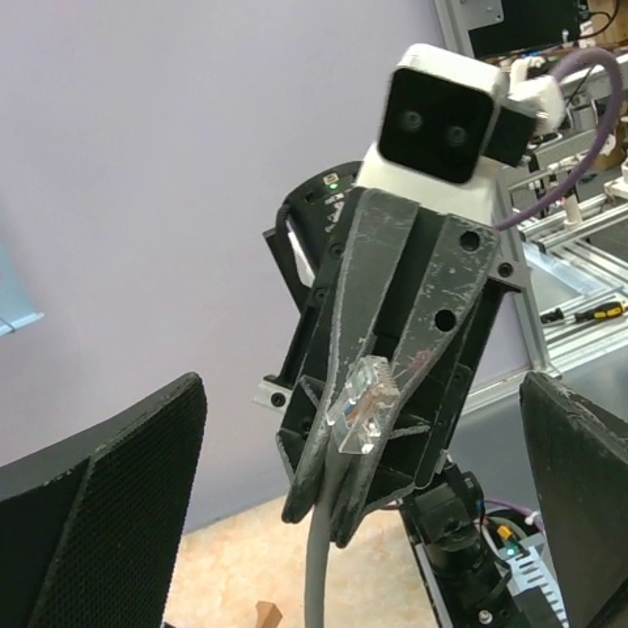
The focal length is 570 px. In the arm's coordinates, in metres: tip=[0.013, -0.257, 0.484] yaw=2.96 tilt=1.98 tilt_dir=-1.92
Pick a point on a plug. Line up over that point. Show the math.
Plug: at (369, 403)
Where the gripper would land: below the picture
Error right in the picture ≈ 0.004 m
Error up in the picture ≈ -0.018 m (measured in the arm's xy plane; from this camera angle, the point appears above the landing spot)
Picture right, in the arm's axes = (cos(yaw), sin(yaw)) = (cos(2.96), sin(2.96)) = (-0.984, 0.181)
Picture up, in the arm's axes = (-sin(yaw), cos(yaw)) = (-0.181, -0.984)
Move = error right × picture right + error up × picture up = 0.004 × (-0.984, 0.181) + (-0.018) × (-0.181, -0.984) = (-0.001, 0.018) m
New position = tip + move = (0.013, -0.257) + (-0.001, 0.018) = (0.012, -0.239) m
Length of the move = √((-0.001)² + 0.018²) = 0.018 m
Lined up before moving (within 0.02 m)? 0.018 < 0.02, so yes
